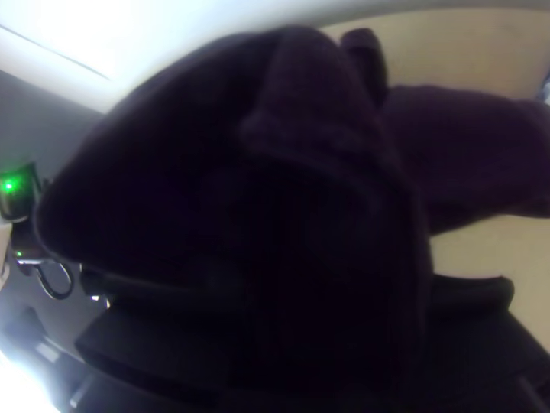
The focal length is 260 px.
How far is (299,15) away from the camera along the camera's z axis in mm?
473

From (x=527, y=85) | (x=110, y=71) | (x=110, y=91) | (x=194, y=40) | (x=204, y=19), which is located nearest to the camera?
(x=527, y=85)

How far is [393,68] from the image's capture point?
0.261 metres

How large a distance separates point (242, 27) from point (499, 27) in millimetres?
572

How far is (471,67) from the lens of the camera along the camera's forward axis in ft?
0.671

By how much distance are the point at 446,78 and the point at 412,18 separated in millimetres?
112

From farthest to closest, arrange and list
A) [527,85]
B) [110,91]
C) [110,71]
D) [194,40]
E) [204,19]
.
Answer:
1. [110,91]
2. [110,71]
3. [194,40]
4. [204,19]
5. [527,85]

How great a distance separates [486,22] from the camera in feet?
0.612

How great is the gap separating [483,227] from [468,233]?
0.016 meters

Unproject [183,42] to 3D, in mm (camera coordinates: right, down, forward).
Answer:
(-288, -466, 631)

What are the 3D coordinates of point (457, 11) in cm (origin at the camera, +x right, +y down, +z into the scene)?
(23.5, -25.5, 21.1)

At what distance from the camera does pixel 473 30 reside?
0.199m

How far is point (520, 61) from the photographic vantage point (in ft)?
0.541

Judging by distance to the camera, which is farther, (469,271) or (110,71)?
(110,71)

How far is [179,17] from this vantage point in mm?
516

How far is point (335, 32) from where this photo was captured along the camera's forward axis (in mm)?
312

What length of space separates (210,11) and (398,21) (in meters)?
0.455

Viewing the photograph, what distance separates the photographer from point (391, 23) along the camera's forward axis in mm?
266

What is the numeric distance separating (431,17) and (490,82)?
4.99 inches

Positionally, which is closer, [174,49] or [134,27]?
[134,27]

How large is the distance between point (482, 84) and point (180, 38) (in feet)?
2.444

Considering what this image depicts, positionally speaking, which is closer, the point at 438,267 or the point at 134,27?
the point at 438,267

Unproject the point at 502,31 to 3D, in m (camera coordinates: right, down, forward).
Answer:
(0.277, -0.211, 0.175)
